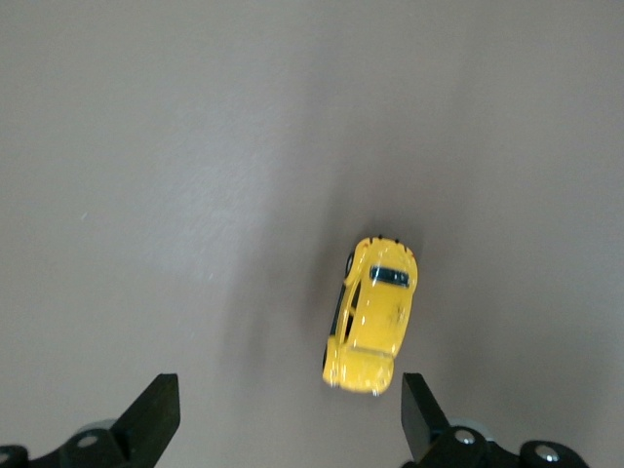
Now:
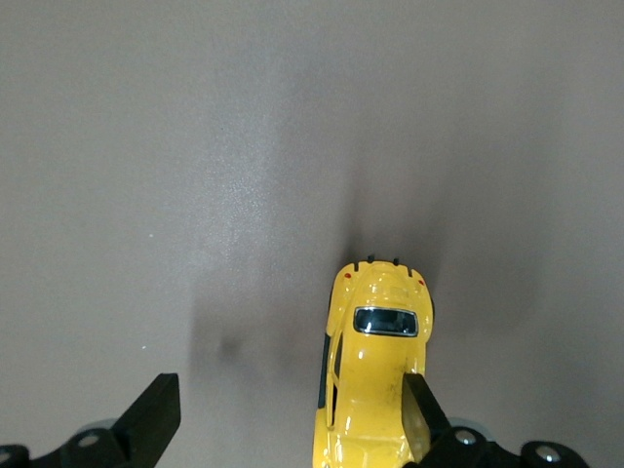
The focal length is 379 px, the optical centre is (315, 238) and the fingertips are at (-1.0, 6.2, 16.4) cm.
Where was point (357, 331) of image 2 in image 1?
[370, 281]
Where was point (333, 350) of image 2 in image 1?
[352, 292]
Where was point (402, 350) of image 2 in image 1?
[397, 296]
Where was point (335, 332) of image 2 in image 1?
[354, 281]
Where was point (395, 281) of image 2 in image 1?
[395, 252]
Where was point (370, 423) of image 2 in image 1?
[372, 341]
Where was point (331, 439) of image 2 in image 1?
[340, 351]
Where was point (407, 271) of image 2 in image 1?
[403, 248]
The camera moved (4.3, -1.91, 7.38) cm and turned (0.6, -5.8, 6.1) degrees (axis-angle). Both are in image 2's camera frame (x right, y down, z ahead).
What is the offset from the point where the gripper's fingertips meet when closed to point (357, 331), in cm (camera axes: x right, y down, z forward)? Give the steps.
In image 1: (370, 281)
Lens distortion: small
Corrected for the turn = (370, 281) rotated by (-0.6, 5.8, -6.1) degrees = (415, 278)
Disparity in x = 415 − 357 = 58 px
Pixels from centre = 415 − 315 = 100 px
Depth = (focal length × move right − pixels from centre × move ahead) / disparity = (379 × 4.3 − 100 × 7.38) / 58 = (1629.7 − 738) / 58 = 891.7 / 58 = 15.4 cm
Right of the camera = (x − centre x) × depth / focal length = (357 − 315) × 15.4 / 379 = 1.7 cm
Down from the camera = (y − centre y) × depth / focal length = (331 − 238) × 15.4 / 379 = 3.8 cm
Offset = (right, down, depth) − fingertips = (1.7, 3.8, 15.4) − (-1.0, 6.2, 16.4) = (2.7, -2.4, -1.0) cm
Between the fingers? no
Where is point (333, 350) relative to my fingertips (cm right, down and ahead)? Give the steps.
In image 1: (352, 292)
Lens distortion: small
Corrected for the turn = (352, 292) rotated by (-0.6, 5.8, -6.1) degrees = (397, 291)
Disparity in x = 397 − 333 = 64 px
Pixels from centre = 397 − 315 = 82 px
Depth = (focal length × move right − pixels from centre × move ahead) / disparity = (379 × 4.3 − 82 × 7.38) / 64 = (1629.7 − 605.16) / 64 = 1024.54 / 64 = 16.0 cm
Right of the camera = (x − centre x) × depth / focal length = (333 − 315) × 16.0 / 379 = 0.8 cm
Down from the camera = (y − centre y) × depth / focal length = (350 − 238) × 16.0 / 379 = 4.7 cm
Offset = (right, down, depth) − fingertips = (0.8, 4.7, 16.0) − (-1.0, 6.2, 16.4) = (1.8, -1.5, -0.4) cm
Between the fingers? maybe
